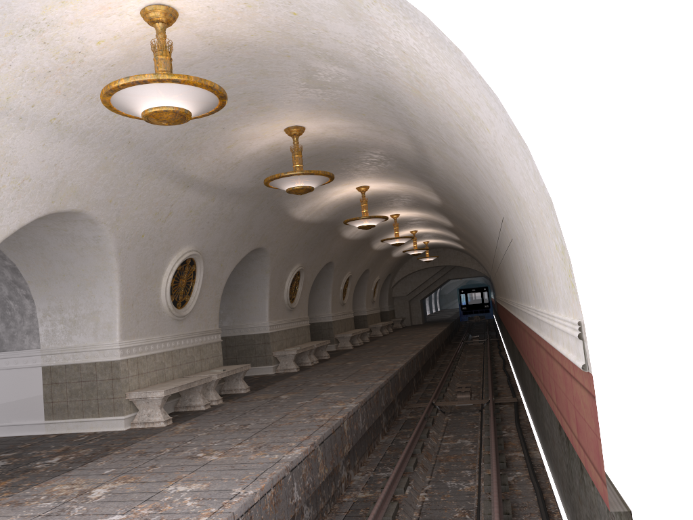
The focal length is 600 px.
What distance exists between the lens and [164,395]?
8384mm

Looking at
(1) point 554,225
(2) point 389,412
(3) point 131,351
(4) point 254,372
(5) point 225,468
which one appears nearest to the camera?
(1) point 554,225

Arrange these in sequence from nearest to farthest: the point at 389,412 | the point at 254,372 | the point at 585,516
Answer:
the point at 585,516
the point at 389,412
the point at 254,372

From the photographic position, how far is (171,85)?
4599 mm

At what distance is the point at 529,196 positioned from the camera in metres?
3.87

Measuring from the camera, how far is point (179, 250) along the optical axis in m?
9.74

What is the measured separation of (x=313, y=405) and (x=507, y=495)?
3077mm

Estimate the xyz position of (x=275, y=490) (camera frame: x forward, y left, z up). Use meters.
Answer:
(5.24, 0.62, -2.01)

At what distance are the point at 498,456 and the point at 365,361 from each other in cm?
664

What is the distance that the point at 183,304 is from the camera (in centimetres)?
1047

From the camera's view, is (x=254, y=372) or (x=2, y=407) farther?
(x=254, y=372)

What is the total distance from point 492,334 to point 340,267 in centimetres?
1804

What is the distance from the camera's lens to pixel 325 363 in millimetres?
15464

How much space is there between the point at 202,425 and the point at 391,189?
288 inches

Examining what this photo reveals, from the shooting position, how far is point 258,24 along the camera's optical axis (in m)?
5.22

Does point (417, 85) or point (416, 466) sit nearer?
point (417, 85)

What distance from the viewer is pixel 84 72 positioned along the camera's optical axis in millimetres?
5550

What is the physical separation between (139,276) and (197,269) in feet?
5.43

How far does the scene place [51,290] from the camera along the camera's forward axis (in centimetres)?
864

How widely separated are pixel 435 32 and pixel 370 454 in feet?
25.6

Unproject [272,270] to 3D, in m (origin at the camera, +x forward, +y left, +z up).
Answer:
(14.18, 1.75, -0.25)

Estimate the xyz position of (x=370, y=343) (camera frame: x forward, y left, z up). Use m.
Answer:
(21.73, -0.87, -3.03)
